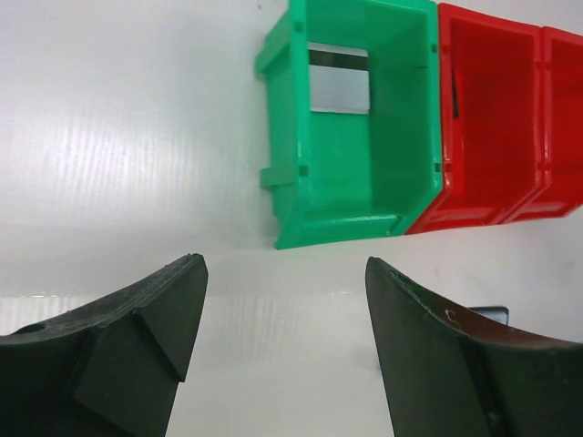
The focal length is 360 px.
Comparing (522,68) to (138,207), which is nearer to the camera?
(138,207)

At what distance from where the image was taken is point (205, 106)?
0.276 metres

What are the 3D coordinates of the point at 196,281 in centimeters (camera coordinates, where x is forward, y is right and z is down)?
(13.4, -3.7, 2.2)

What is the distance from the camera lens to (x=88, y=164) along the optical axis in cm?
24.6

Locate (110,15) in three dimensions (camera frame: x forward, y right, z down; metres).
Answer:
(0.248, -0.130, -0.145)

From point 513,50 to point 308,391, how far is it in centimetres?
36.0

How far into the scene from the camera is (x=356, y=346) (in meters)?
0.340

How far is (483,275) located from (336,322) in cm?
19.5

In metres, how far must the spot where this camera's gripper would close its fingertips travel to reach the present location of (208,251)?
0.146

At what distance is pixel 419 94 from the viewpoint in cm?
27.3

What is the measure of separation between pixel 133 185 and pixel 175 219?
3.9 centimetres

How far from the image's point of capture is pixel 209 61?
0.276 meters

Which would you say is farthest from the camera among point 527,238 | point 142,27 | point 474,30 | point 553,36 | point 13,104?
point 527,238

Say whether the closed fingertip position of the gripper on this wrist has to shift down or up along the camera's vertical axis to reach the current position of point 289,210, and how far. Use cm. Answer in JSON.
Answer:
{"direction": "up", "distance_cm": 2.4}

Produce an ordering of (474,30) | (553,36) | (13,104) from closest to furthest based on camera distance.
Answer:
(13,104), (474,30), (553,36)

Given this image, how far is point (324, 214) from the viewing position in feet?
0.970

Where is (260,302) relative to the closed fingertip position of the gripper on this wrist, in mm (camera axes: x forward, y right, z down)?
(150, -24, 52)

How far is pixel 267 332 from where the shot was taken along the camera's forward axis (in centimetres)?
30.3

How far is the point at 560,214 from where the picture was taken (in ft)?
1.311

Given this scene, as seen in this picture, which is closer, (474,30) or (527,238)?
(474,30)

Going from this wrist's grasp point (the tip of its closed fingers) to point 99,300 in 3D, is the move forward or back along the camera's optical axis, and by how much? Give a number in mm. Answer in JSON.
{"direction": "back", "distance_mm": 57}

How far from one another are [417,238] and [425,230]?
3.6 cm

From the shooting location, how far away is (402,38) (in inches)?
11.10

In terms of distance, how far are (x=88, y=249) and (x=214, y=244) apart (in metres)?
0.088

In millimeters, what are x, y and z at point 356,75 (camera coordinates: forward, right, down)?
(316, 54, -131)

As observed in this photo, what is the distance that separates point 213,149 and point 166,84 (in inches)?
2.29

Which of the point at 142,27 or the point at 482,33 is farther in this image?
the point at 482,33
